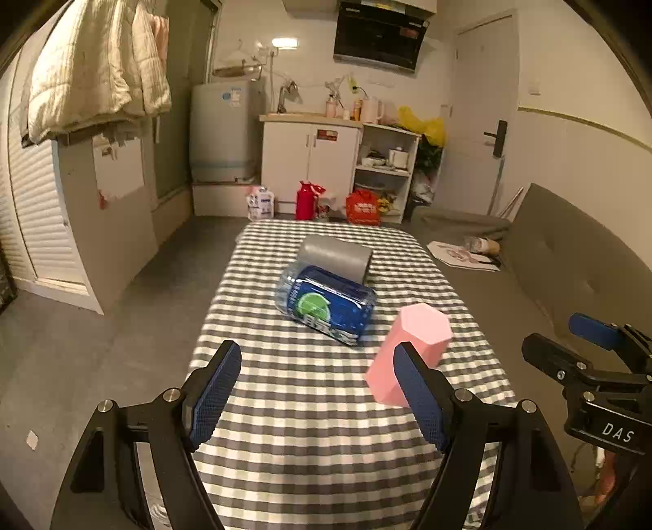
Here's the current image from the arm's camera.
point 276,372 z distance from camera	255mm
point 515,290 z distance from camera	824mm
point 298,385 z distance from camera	243mm
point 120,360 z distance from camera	713mm
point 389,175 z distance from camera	1978mm
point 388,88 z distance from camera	1680mm
